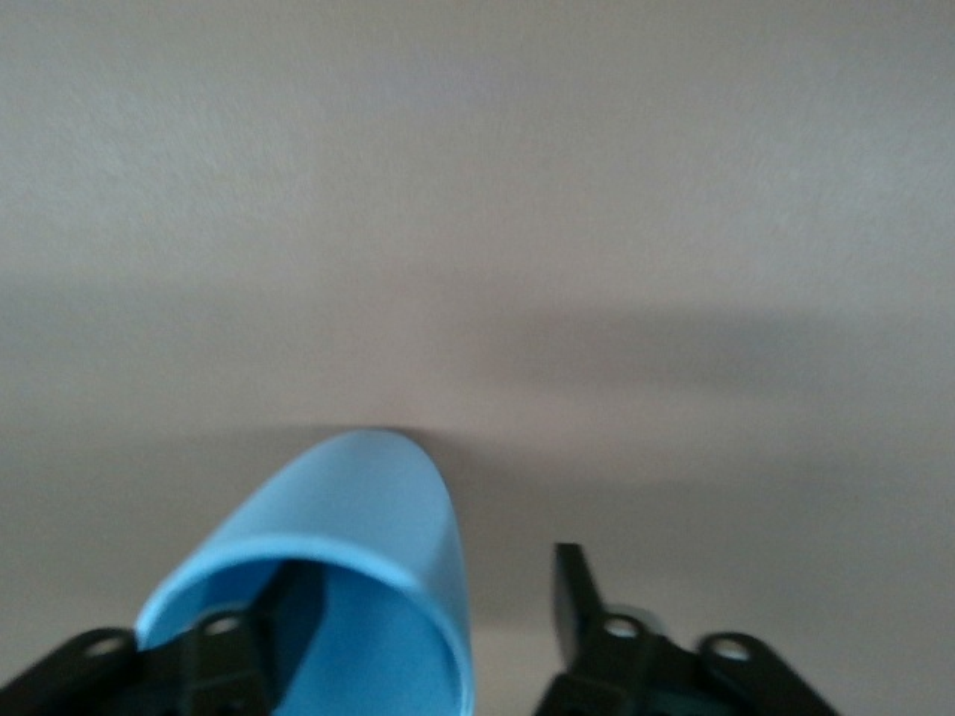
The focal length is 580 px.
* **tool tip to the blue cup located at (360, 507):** 43 mm
